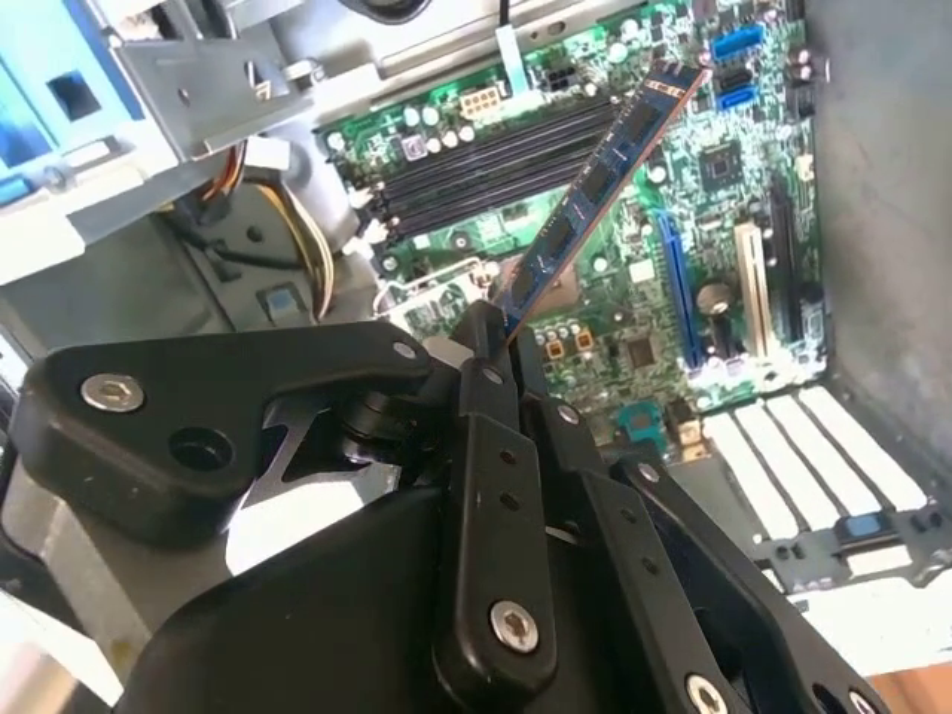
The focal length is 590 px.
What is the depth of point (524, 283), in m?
0.155
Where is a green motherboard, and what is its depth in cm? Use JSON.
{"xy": [682, 316], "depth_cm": 35.1}
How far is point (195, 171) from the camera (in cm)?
26.7
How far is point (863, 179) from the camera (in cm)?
27.9
